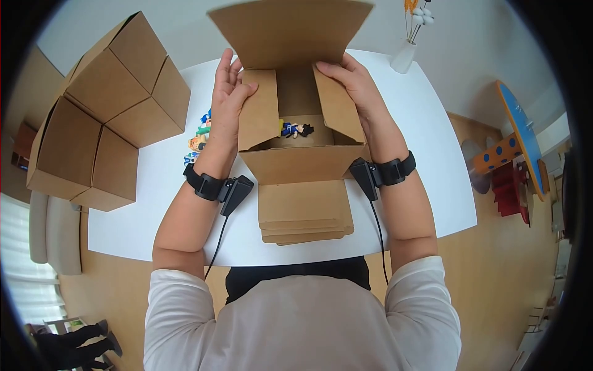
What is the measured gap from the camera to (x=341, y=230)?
0.334 metres

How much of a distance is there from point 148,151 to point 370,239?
0.580 m

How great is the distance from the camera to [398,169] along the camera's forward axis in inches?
9.37

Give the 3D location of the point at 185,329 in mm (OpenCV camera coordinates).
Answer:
(-119, 157, 158)

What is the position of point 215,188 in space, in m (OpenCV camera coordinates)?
(-0.106, -0.010, 0.269)

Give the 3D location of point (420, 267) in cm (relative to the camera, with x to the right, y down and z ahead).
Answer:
(19.1, 10.2, 20.7)

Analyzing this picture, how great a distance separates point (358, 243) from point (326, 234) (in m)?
0.067

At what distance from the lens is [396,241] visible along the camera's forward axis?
0.294 meters

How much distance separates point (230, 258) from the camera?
33.3 cm

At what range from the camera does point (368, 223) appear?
0.340 metres

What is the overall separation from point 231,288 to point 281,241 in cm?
31.1

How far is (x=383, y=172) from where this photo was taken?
0.843 ft

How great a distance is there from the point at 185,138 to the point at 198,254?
0.280 metres

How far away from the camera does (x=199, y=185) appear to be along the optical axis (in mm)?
259

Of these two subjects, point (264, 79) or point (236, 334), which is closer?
point (236, 334)

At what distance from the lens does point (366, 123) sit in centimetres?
24.4

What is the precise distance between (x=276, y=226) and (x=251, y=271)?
0.977 feet

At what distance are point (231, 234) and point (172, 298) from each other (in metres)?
0.171

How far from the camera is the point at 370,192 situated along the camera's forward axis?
0.949 feet
